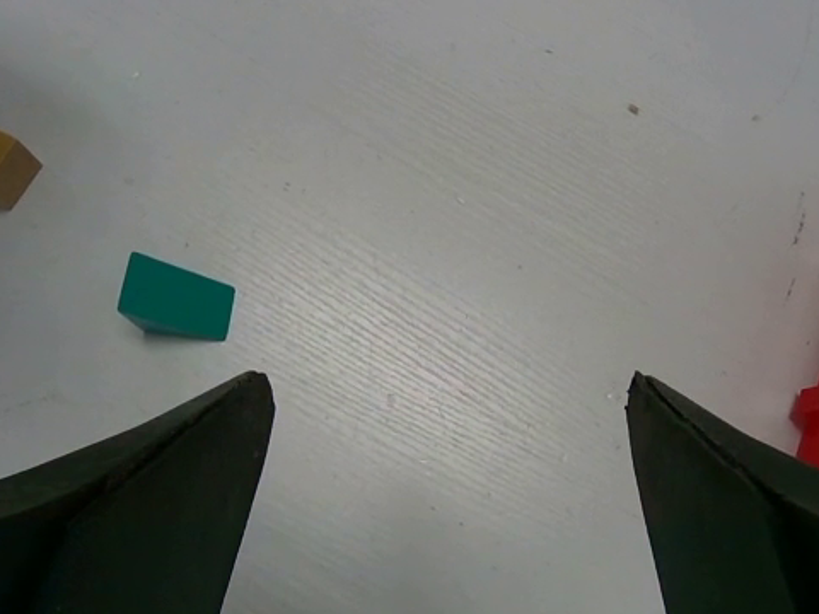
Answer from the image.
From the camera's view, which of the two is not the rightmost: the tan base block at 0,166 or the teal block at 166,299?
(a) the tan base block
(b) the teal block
(a) the tan base block
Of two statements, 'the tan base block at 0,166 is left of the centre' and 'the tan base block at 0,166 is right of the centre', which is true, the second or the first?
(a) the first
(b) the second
(a) the first
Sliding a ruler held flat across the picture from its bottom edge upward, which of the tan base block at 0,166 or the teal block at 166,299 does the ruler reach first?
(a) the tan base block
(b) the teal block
(b) the teal block
